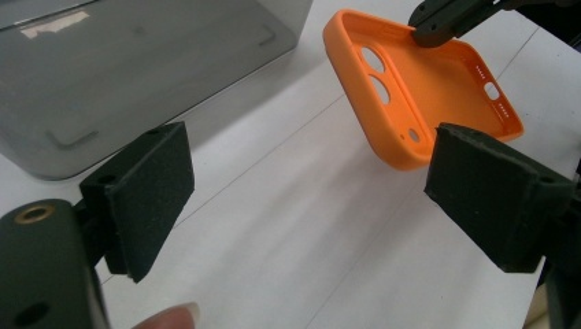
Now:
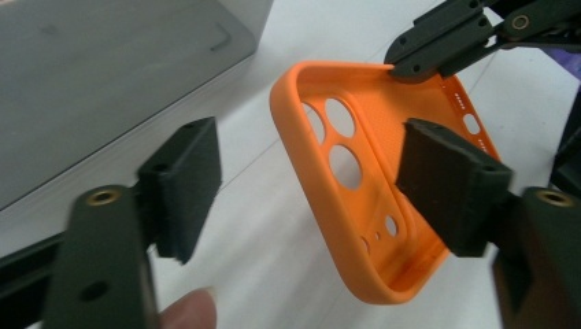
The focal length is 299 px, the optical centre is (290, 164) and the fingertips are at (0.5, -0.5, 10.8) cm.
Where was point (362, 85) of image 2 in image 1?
[390, 42]
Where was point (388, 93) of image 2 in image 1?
[412, 53]
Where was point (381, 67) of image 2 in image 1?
[405, 27]
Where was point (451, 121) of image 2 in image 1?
[472, 91]
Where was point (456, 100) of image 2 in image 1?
[477, 72]
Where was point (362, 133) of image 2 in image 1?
[390, 73]
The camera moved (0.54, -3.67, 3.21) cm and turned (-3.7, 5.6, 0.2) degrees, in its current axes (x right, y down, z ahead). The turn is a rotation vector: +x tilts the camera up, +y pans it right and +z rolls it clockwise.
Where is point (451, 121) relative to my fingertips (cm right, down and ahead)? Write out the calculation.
Same point in image 1: (472, 91)
Lens distortion: small
With the camera's turn undone = (472, 91) rotated by (3.7, -5.6, -0.2) degrees = (437, 74)
Parallax in y = 74 − 121 = -47 px
Pixels from centre = 74 − 164 = -90 px
Depth = (focal length × move down − pixels from centre × move ahead) / parallax = (299 × (-3.67) − (-90) × 3.21) / (-47) = (-1097.33 − (-288.9)) / (-47) = -808.43 / (-47) = 17.2 cm
Right of the camera = (x − centre x) × depth / focal length = (451 − 290) × 17.2 / 299 = 9.3 cm
Down from the camera = (y − centre y) × depth / focal length = (121 − 164) × 17.2 / 299 = -2.5 cm
From the fingertips = (right, down, depth) − fingertips = (9.3, -2.5, 17.2) − (0.5, -0.5, 10.8) = (8.8, -2.0, 6.4) cm
Between the fingers? no
